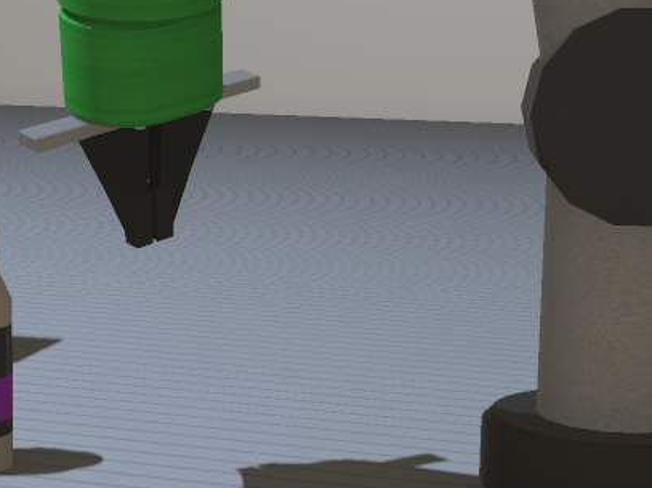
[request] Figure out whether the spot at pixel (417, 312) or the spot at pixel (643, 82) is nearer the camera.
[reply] spot at pixel (643, 82)
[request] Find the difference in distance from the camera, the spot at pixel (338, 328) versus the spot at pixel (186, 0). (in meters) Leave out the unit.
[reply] 0.443
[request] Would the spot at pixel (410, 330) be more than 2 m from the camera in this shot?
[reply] No.
